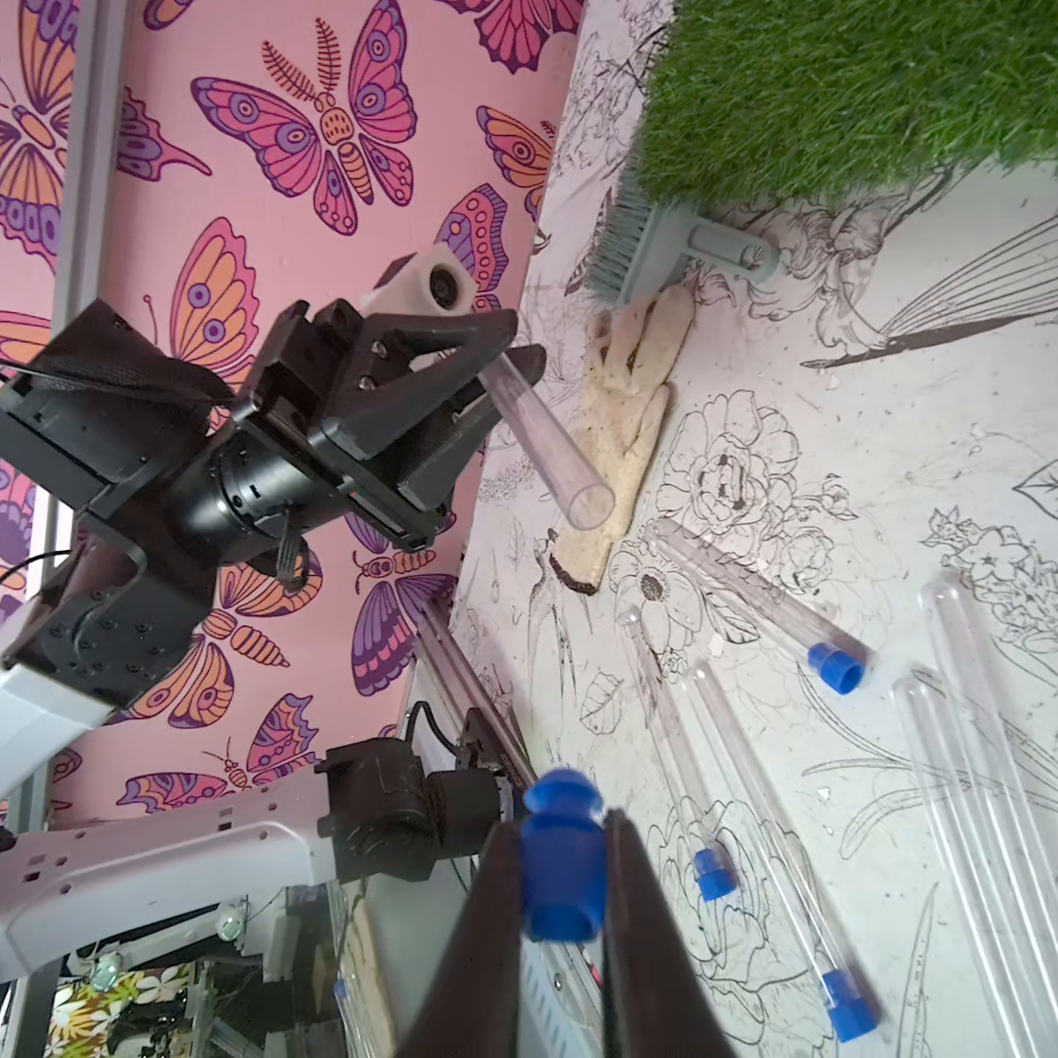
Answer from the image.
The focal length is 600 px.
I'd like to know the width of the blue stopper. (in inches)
0.5 inches
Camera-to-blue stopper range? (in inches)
3.3 inches
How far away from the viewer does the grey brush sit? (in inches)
16.5 inches
